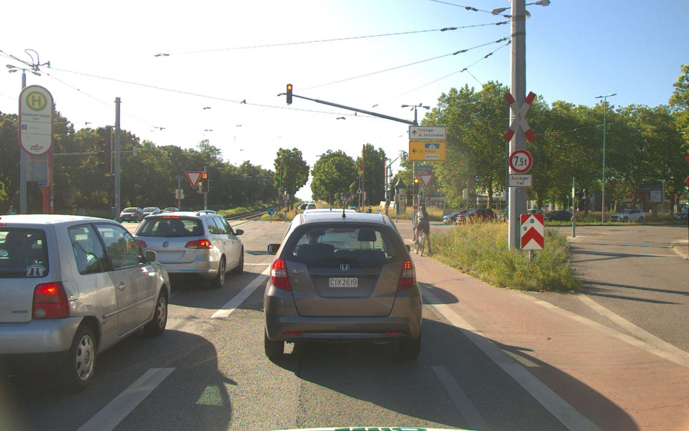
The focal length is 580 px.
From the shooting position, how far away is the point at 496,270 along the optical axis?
13248mm

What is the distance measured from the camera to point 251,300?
988 centimetres

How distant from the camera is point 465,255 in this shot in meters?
16.1

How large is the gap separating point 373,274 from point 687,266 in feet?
51.4

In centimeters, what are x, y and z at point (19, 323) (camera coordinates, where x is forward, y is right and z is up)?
(461, -263, -84)

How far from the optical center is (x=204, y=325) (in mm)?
7816

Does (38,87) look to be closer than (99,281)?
No

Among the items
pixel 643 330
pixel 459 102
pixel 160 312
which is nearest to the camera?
pixel 160 312

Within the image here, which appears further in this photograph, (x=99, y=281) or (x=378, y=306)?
(x=378, y=306)

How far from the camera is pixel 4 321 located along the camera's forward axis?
457cm

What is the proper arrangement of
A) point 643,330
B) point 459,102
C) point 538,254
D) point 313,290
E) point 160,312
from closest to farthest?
point 313,290, point 160,312, point 643,330, point 538,254, point 459,102

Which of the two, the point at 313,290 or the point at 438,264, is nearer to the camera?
the point at 313,290

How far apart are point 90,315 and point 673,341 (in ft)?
22.0

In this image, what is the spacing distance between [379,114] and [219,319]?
22.1 m

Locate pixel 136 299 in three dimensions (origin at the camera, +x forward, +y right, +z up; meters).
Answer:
(6.08, -2.24, -0.88)

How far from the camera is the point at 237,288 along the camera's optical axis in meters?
11.7

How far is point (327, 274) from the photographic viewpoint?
5.74m

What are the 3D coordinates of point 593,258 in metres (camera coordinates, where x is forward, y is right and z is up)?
(19.80, 8.31, -1.51)

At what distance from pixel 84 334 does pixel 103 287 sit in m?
0.49

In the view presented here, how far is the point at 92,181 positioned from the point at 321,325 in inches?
3102

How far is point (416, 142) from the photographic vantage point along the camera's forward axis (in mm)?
30005

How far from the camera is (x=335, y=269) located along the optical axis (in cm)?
572

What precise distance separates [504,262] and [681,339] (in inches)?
228
